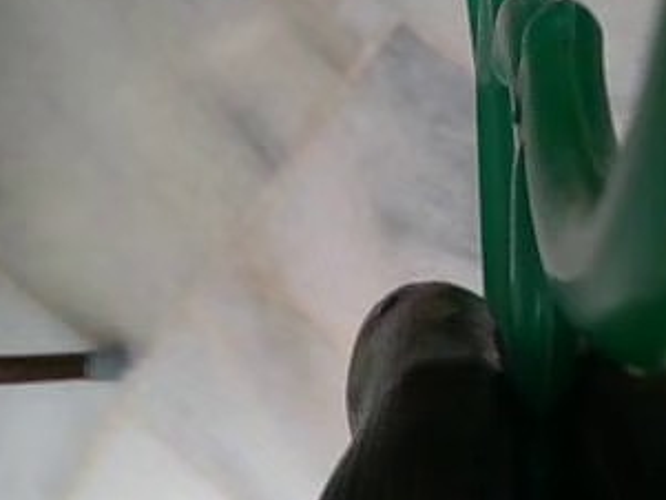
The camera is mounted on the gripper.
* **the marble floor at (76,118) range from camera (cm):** 74.1
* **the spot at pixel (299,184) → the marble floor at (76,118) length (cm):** 19.8
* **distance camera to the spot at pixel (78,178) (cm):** 74.7
